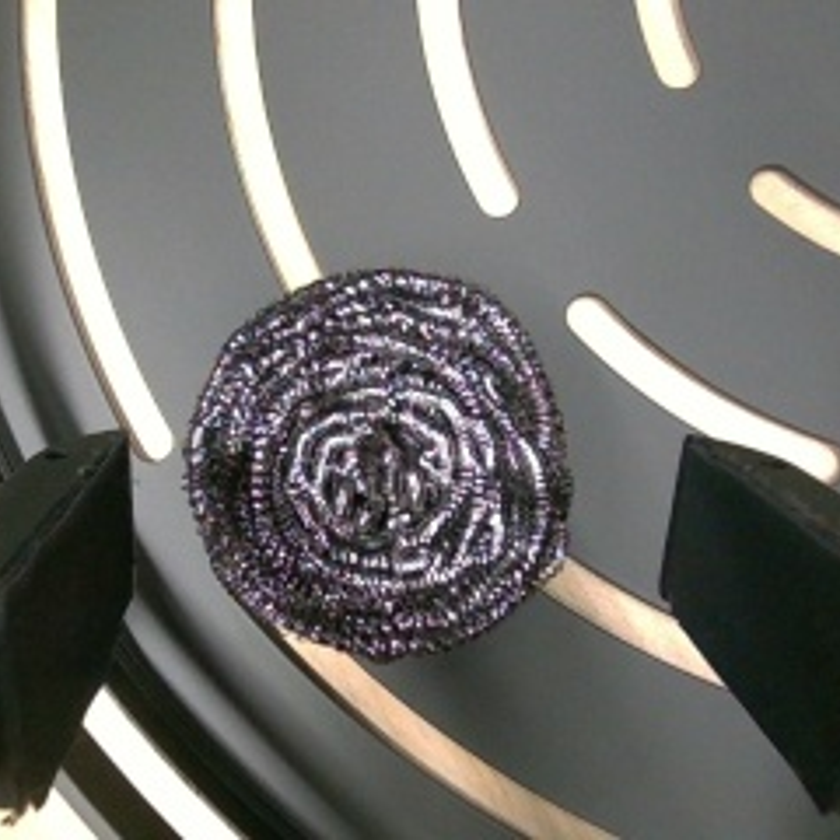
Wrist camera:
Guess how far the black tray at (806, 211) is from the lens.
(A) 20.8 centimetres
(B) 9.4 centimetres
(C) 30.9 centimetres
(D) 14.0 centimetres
(D)
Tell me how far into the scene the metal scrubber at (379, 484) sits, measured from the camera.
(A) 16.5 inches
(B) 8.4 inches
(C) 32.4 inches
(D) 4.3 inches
(D)
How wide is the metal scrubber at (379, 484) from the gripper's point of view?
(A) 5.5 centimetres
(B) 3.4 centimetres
(A)
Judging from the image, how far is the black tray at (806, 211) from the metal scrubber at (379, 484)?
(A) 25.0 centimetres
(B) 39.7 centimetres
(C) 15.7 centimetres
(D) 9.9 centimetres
(D)
